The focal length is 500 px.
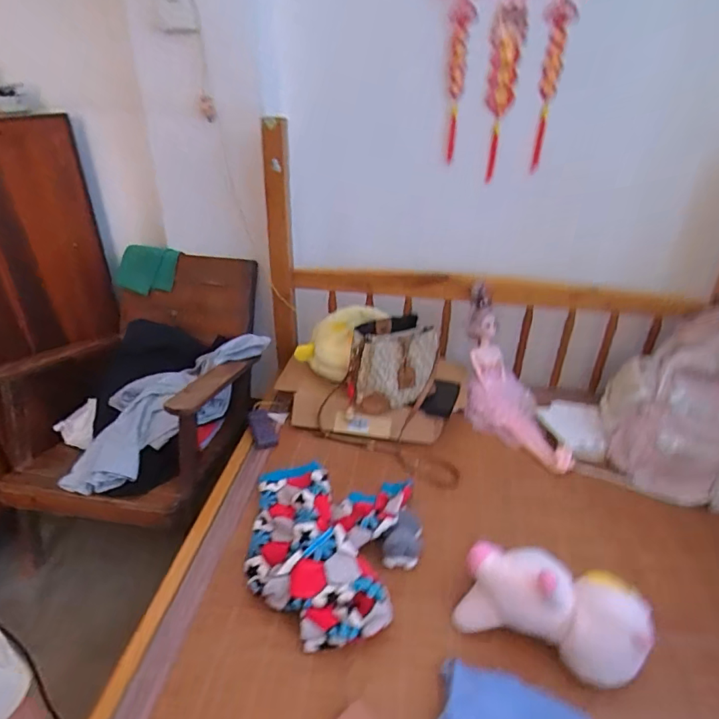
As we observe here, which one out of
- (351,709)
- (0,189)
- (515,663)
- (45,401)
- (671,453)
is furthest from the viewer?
(45,401)

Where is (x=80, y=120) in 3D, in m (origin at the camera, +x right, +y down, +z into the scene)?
(-0.846, -0.723, 1.509)

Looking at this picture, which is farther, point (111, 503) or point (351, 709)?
point (111, 503)

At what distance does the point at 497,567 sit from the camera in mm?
818

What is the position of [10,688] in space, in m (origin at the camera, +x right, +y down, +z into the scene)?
(-0.417, 0.392, 0.595)

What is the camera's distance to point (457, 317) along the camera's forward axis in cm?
133.3

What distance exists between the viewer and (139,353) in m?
1.499

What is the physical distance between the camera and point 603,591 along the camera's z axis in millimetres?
737

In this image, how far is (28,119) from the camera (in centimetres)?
129.9

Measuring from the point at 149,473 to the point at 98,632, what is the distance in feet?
1.460

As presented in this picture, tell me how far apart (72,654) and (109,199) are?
1.292m

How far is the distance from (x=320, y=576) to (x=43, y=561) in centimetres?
91.9

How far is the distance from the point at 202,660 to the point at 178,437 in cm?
59.2

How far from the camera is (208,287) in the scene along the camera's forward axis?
58.92 inches

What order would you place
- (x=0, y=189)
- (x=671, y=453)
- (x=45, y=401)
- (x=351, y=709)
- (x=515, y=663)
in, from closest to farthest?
(x=351, y=709) → (x=515, y=663) → (x=671, y=453) → (x=0, y=189) → (x=45, y=401)

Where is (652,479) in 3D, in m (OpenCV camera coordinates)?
(0.674, 0.275, 1.145)

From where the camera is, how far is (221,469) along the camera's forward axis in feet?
4.029

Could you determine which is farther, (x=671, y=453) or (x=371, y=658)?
(x=671, y=453)

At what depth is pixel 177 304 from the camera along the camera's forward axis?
151.5 centimetres

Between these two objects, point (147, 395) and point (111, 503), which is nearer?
point (111, 503)

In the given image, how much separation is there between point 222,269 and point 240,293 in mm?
93

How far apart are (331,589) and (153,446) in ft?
2.131

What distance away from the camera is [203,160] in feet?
4.526
